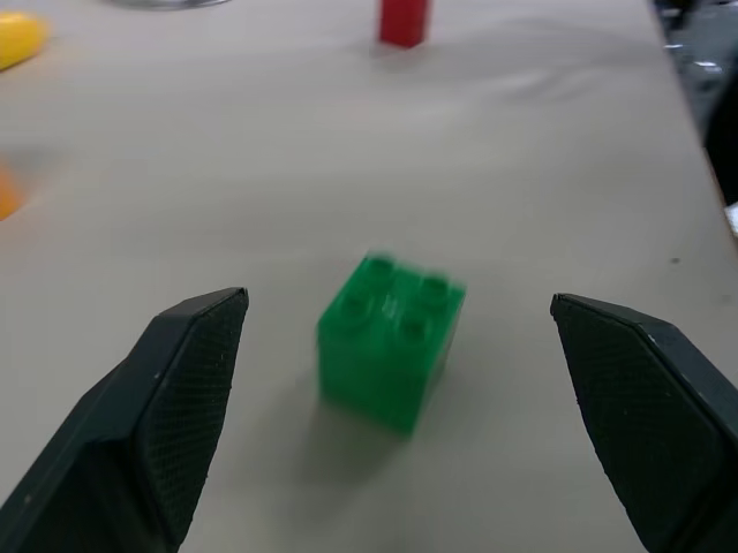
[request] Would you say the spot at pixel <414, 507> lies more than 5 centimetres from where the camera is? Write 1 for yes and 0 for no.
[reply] 1
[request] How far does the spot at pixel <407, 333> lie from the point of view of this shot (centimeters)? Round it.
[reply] 12
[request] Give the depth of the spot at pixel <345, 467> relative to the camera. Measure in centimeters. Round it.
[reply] 12
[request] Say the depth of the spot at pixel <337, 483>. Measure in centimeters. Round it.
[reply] 12
